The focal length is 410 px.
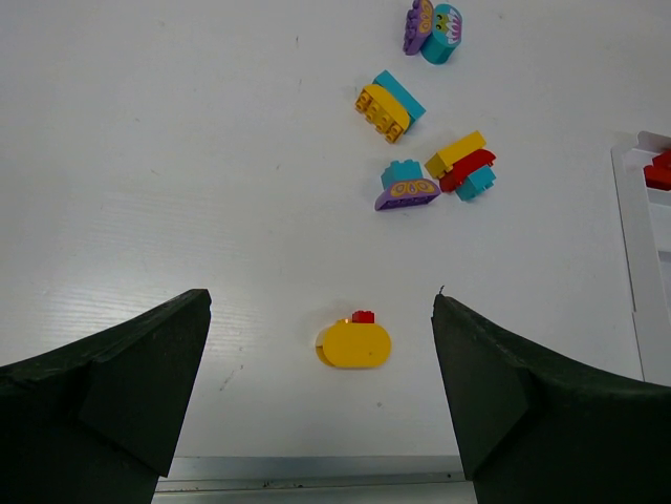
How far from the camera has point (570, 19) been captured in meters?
0.591

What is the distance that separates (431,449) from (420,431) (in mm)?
20

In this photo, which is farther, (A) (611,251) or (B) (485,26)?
(B) (485,26)

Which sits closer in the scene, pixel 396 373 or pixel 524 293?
pixel 396 373

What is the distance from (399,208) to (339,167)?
78mm

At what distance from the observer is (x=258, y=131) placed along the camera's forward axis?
1.382 feet

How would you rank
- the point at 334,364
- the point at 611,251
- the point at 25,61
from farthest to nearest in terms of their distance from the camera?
the point at 611,251, the point at 25,61, the point at 334,364

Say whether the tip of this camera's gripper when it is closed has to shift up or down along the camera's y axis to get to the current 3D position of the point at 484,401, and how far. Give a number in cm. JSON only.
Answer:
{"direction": "down", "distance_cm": 1.8}

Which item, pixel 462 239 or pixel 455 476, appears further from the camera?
pixel 462 239

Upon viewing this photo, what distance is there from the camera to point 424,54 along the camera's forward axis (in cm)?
50.0

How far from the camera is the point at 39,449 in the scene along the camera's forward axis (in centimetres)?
6.6

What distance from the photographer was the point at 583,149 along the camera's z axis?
534mm

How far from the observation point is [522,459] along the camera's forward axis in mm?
78

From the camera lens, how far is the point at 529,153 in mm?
509

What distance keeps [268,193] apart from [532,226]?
308 mm

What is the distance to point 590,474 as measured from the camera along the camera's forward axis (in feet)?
0.201

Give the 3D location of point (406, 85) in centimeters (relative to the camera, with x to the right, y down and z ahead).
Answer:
(8.4, -20.1, 48.5)

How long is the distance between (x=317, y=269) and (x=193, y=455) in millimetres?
193

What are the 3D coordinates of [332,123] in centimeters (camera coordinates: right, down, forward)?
(-0.3, -14.3, 44.6)

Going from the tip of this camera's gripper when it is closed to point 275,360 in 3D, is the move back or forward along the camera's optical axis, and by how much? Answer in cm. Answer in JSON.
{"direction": "forward", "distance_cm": 22.3}

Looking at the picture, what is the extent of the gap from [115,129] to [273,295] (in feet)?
0.706

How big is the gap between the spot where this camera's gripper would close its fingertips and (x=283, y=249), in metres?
0.254

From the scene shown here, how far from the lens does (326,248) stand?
410 mm

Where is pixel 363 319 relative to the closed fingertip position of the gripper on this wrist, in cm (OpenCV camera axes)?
(3.1, 4.1, 22.2)

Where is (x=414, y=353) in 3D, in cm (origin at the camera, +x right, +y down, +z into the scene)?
(7.8, 9.7, 40.8)

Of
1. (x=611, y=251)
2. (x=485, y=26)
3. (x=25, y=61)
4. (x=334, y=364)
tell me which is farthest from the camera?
(x=485, y=26)

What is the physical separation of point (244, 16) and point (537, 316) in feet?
1.521
